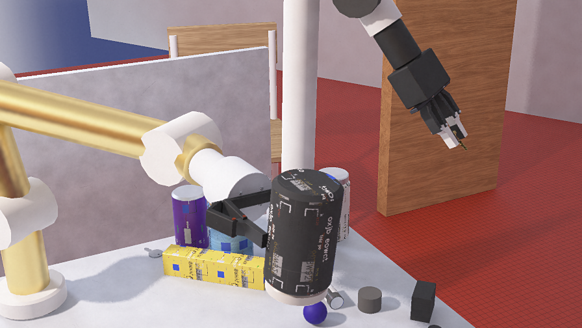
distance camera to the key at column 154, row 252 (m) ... 1.35
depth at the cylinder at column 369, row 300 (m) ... 1.16
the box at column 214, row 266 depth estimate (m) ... 1.24
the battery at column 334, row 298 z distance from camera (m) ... 1.17
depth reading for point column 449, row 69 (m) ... 2.89
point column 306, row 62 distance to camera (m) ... 1.17
